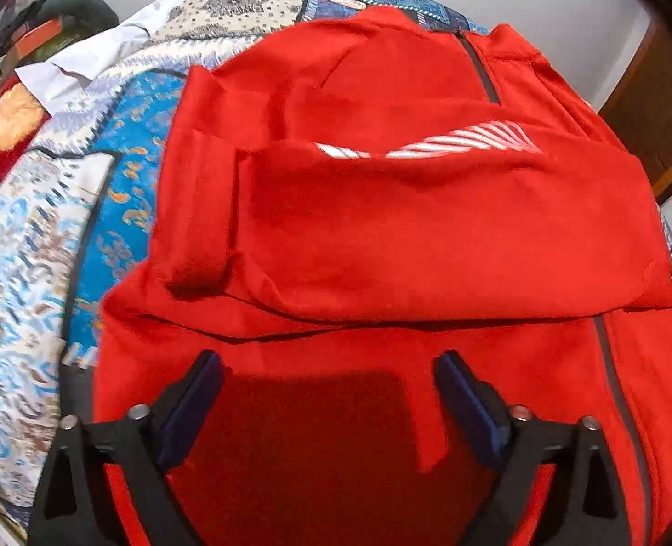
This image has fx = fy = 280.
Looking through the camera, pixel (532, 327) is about 120 millimetres away.
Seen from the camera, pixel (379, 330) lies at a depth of 130 millimetres.
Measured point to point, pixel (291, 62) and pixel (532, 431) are 280 millimetres apart.
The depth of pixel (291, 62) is 192 millimetres.
